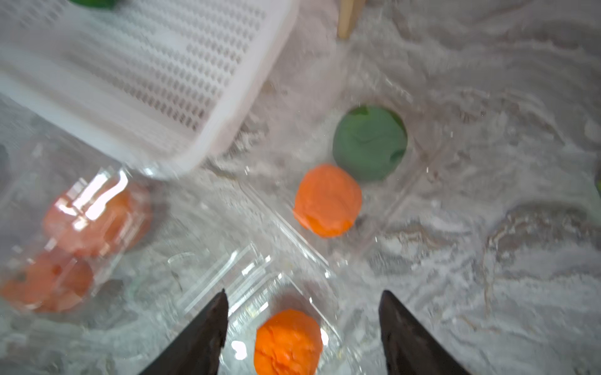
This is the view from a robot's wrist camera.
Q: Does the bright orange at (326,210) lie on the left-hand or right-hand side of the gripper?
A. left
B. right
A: B
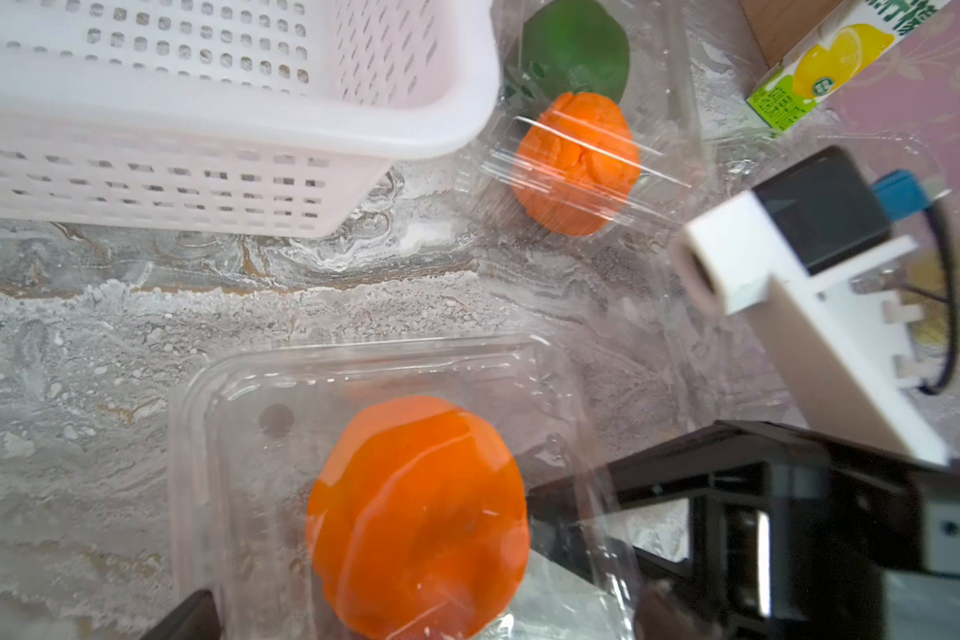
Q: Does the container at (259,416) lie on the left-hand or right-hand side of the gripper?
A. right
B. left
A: B
